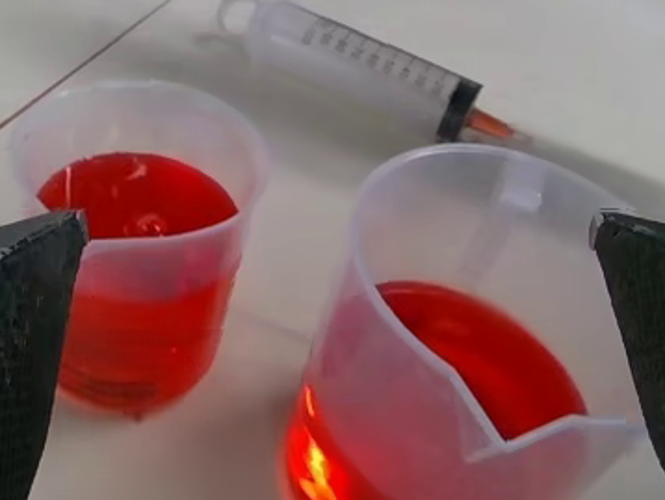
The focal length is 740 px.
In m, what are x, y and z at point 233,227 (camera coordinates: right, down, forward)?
(-0.029, -0.006, 0.209)

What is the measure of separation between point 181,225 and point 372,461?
0.326ft

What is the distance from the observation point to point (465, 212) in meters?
0.235

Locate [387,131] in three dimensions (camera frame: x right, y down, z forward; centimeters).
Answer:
(2.8, -6.4, 39.9)

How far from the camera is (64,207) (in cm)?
22.4

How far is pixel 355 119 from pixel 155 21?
0.136m

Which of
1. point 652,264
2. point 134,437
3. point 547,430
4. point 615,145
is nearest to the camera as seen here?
point 652,264

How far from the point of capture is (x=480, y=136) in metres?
0.400

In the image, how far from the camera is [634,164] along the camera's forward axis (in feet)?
1.434

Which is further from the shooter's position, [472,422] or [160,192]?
[160,192]

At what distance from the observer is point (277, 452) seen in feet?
0.831

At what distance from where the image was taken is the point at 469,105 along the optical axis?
0.385 meters

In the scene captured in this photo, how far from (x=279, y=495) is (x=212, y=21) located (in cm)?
29.7

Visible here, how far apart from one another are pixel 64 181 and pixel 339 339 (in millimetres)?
105

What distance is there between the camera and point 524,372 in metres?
0.237

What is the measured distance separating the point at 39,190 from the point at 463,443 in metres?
0.144

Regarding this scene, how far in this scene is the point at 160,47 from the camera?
0.403 meters

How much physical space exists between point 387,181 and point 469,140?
0.677 feet

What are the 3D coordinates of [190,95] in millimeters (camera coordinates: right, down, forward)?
(-47, -51, 237)

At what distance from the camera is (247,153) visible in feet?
0.776

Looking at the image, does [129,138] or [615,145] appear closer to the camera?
[129,138]

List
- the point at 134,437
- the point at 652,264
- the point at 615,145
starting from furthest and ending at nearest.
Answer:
the point at 615,145 > the point at 134,437 > the point at 652,264

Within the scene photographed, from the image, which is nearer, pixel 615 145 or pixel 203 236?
pixel 203 236
